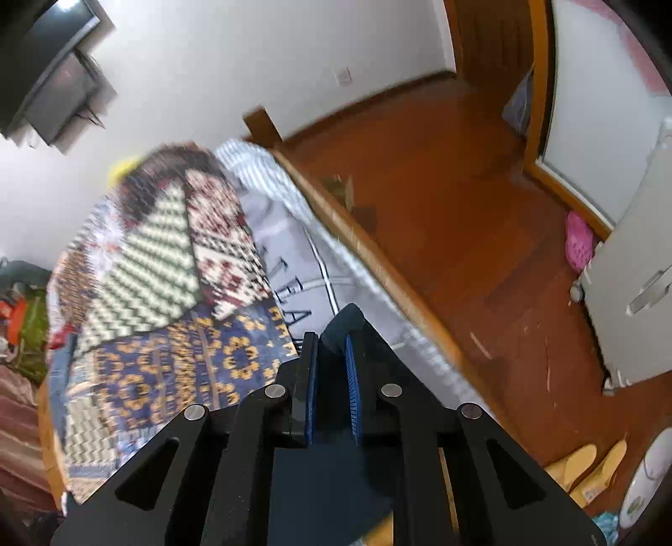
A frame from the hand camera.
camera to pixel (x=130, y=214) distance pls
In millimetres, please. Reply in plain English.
From the viewpoint of this photo, pixel (x=130, y=214) is 422 millimetres away.
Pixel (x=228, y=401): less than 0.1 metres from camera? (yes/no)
No
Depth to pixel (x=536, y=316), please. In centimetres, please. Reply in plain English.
The distance from the camera to pixel (x=536, y=316) is 57.6 centimetres.
